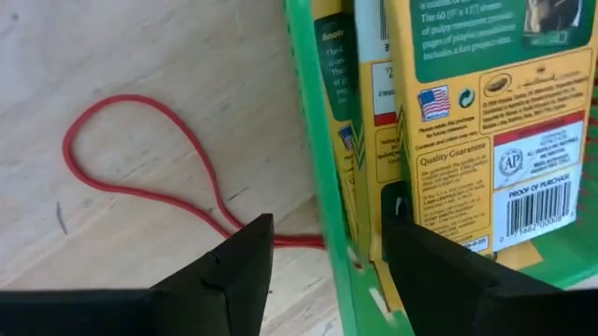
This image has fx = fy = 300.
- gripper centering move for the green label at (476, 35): right 37 millimeters, then up 62 millimeters
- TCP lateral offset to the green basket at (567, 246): right 98 millimeters
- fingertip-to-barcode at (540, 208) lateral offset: right 71 millimeters
